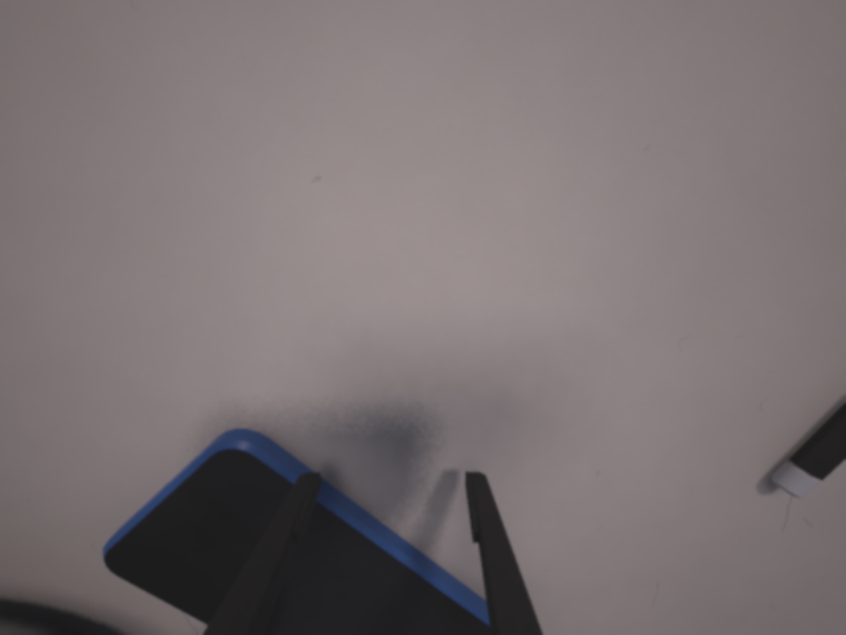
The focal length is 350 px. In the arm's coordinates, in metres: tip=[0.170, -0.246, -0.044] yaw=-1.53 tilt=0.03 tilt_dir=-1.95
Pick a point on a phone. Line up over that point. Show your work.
Phone: pixel (324, 572)
Going straight down, the gripper lands at: (396, 441)
Gap right in the image ≈ -0.025 m
Gap up in the image ≈ -0.046 m
Image right, in the arm's axes = (cos(yaw), sin(yaw)) = (cos(-1.53), sin(-1.53)) = (0.041, -0.999)
Image up, in the arm's axes = (-sin(yaw), cos(yaw)) = (0.999, 0.041)
Move = gap right × image right + gap up × image up = -0.025 × (0.041, -0.999) + (-0.046) × (0.999, 0.041) = (-0.047, 0.023) m
Target = tip + move = (0.170, -0.246) + (-0.047, 0.023) = (0.123, -0.223) m
Distance to move = √((-0.047)² + 0.023²) = 0.052 m
Lined up to begin with (within 0.02 m)? 0.052 ≥ 0.02, so no
